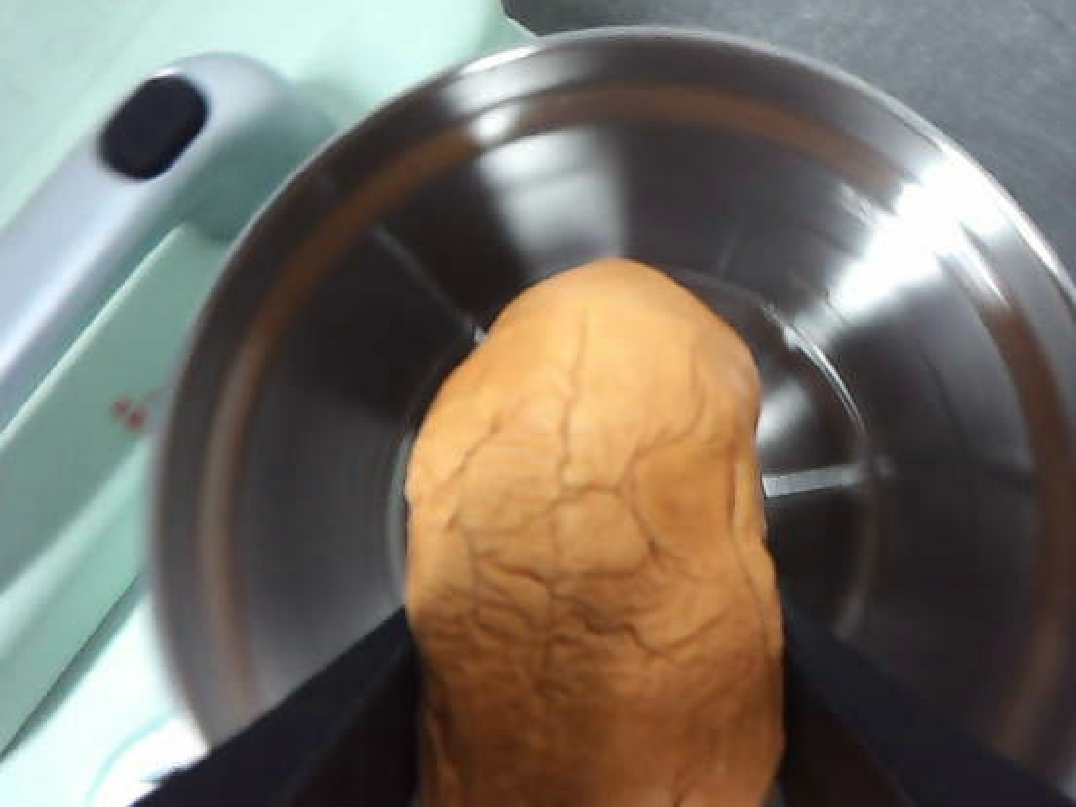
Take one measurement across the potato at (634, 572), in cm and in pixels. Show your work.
True span ≈ 4.7 cm
Endpoints: (406, 572), (774, 572)
Span in the image = 774 - 406 = 368 px
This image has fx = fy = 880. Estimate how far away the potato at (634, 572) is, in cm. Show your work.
Distance from the camera = focal length × true span / span in the image = 880 × 4.7 / 368 = 11.2 cm
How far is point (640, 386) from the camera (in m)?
0.113
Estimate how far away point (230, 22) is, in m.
0.208
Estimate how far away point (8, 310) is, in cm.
16.2
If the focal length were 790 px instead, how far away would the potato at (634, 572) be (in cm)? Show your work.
Distance from the camera = focal length × true span / span in the image = 790 × 4.7 / 368 = 10.1 cm
